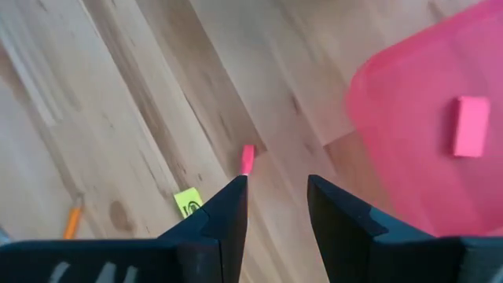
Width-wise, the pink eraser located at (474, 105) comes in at 25 mm.
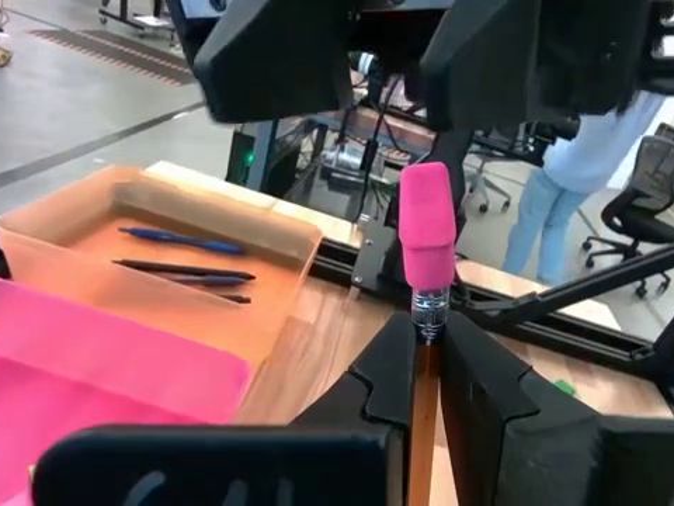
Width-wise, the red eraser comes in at 11 mm.
